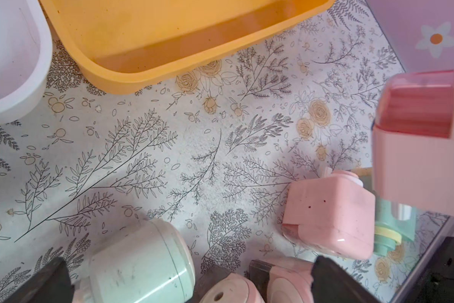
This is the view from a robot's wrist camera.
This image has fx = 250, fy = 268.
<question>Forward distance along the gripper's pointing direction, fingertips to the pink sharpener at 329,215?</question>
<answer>11.3 cm</answer>
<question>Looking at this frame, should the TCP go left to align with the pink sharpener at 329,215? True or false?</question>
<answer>false</answer>
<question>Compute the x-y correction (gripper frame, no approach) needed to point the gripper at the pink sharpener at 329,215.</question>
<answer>12.6 cm to the right / 9.5 cm down</answer>
